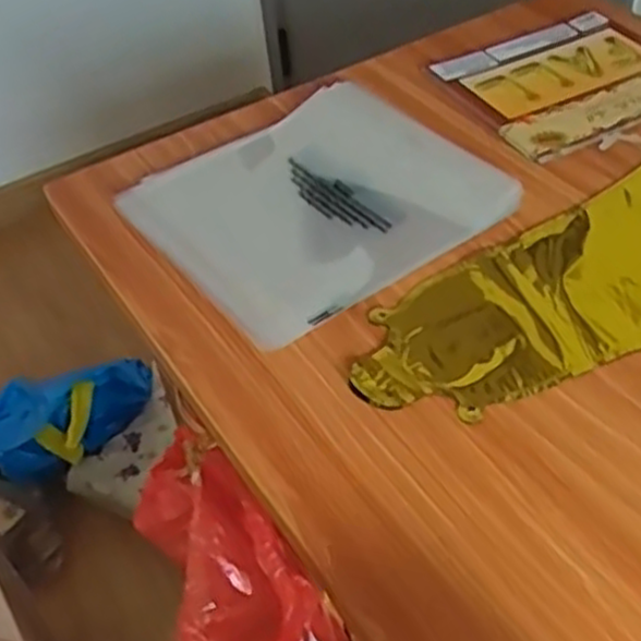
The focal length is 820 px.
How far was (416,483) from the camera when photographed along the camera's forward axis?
0.42m

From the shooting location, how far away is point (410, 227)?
562 millimetres

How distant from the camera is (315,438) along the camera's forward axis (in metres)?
0.44

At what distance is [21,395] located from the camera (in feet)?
4.36

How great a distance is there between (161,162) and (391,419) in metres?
0.30

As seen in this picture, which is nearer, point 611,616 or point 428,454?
point 611,616

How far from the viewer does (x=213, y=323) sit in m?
0.50

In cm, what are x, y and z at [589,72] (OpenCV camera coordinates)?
(22.8, -21.0, 68.5)

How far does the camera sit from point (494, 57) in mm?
711

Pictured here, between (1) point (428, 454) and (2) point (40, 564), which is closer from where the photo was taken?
(1) point (428, 454)

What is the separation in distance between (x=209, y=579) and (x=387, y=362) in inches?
7.95

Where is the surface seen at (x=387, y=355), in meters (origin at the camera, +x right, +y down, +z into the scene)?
(0.040, 0.021, 0.488)

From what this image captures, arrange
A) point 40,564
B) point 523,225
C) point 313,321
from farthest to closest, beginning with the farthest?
point 40,564 > point 523,225 > point 313,321

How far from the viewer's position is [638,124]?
2.077 feet

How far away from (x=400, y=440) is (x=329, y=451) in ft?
0.13

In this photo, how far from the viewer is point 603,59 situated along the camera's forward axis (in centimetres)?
69.6

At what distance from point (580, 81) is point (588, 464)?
0.39 meters

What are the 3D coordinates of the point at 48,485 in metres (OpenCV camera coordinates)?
(-0.420, 0.257, 1.295)

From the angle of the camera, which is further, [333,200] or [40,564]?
[40,564]

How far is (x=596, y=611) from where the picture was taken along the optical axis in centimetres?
36.9

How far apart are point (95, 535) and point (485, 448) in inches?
39.30

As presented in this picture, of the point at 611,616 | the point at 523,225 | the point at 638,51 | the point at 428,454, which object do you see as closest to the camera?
the point at 611,616

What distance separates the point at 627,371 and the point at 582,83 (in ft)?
1.02
